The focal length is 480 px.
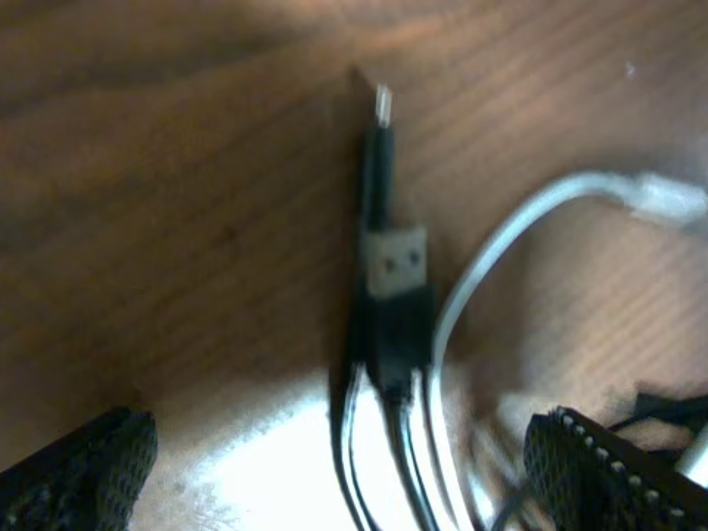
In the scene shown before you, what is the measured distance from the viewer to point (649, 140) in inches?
4.93

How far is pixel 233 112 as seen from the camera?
9.3cm

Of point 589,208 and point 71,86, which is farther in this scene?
point 589,208

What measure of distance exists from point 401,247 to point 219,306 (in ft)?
0.137

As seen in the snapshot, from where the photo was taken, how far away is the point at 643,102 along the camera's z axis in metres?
0.122

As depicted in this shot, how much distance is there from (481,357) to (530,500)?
0.046 m

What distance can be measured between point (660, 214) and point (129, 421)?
0.139 metres

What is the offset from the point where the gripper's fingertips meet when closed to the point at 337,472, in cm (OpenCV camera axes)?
(-0.1, 1.5, 1.8)

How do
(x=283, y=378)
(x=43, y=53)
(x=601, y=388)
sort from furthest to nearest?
(x=601, y=388) → (x=283, y=378) → (x=43, y=53)

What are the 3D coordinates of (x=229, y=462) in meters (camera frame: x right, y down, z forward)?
(-0.027, 0.043, 0.104)

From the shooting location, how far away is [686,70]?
125 millimetres

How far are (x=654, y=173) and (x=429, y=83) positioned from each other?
6.9cm

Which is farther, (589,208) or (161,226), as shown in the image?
(589,208)

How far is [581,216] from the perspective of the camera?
0.122 meters

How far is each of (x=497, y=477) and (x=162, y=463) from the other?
0.280 ft

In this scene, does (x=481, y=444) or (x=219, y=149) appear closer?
(x=219, y=149)

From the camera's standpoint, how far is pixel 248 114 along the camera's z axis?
3.69 inches

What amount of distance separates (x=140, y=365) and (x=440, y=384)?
0.068 meters

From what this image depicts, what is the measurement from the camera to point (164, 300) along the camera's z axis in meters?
0.095

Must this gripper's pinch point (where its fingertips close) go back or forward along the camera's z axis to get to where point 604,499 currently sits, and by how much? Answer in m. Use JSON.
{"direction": "back", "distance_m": 0.020}

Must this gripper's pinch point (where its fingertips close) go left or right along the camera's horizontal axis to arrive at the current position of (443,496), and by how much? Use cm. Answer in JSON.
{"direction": "right", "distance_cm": 2.6}

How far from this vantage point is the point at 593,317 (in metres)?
0.129

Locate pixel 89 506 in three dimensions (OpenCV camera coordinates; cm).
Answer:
(-4.4, 4.0, 7.7)

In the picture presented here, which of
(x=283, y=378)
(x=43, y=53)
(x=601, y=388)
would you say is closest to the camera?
(x=43, y=53)

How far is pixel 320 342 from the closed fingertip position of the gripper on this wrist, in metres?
0.020

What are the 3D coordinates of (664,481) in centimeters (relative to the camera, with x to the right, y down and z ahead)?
(4.3, 3.0, 6.6)

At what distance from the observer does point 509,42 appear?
108 millimetres
